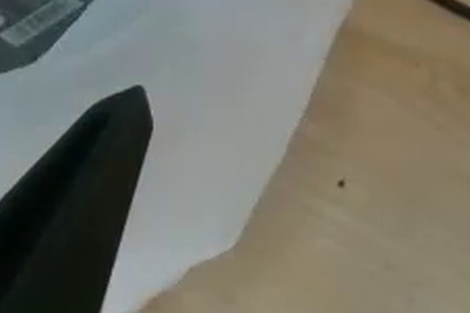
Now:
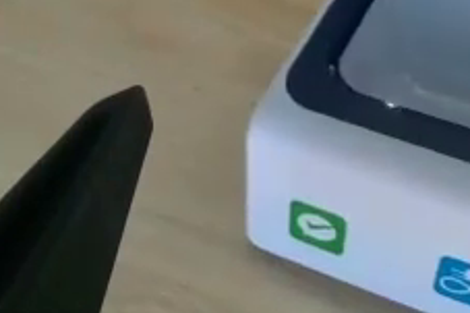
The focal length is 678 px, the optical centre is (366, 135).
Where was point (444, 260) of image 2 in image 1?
out of view
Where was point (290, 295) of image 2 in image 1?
out of view
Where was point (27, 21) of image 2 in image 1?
[409, 201]
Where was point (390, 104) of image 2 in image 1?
out of view
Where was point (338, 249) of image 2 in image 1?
out of view
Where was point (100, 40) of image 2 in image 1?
out of view
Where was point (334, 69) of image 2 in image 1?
out of view
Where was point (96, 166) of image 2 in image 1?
on the gripper
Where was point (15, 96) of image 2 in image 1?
out of view
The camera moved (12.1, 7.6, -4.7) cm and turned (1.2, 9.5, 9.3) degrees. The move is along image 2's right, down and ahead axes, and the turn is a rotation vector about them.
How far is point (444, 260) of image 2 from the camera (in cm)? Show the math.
Match in image 1: out of view, so can't triangulate
Depth ≈ 17.8 cm
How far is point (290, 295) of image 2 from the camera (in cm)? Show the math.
Match in image 1: out of view, so can't triangulate
Depth ≈ 20.2 cm
